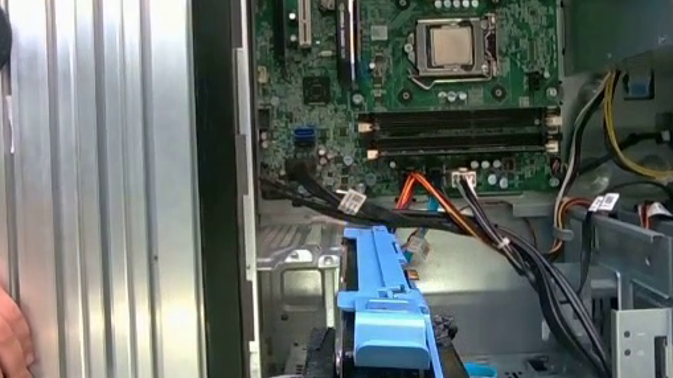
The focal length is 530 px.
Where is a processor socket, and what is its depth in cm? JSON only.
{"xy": [452, 50], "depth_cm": 41.4}
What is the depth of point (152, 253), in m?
0.436
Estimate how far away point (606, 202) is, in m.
0.348
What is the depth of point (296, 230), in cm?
38.3
